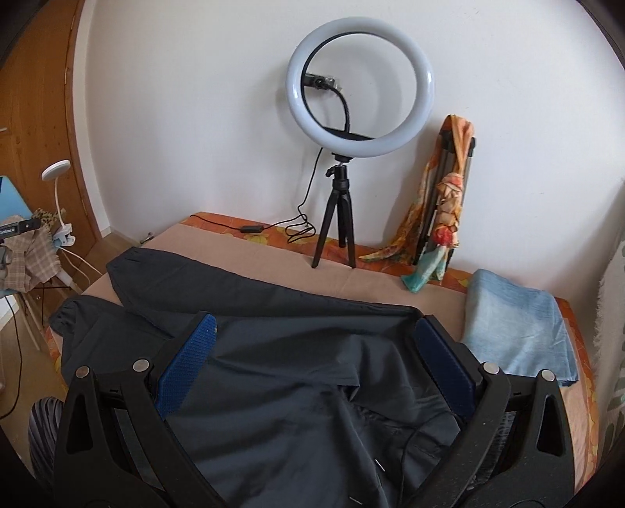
1. In the actual world, point [483, 321] is how far from point [111, 173]?
Straight line: 161.9 centimetres.
2. How far into the scene is point [111, 173], counting from the camera?
Point [111, 173] sits about 94.1 centimetres away.
3. Give the depth of point [411, 216] relative to the camera.
The camera is 44.9 centimetres from point [411, 216].
4. What's the distance to point [305, 109] from the camera position?
It's about 37.9 centimetres away.
5. What's the depth to point [314, 306]?
Estimated at 39.5 centimetres.
6. Between point [391, 65] and point [305, 109], what's the distance?
~19.2 centimetres
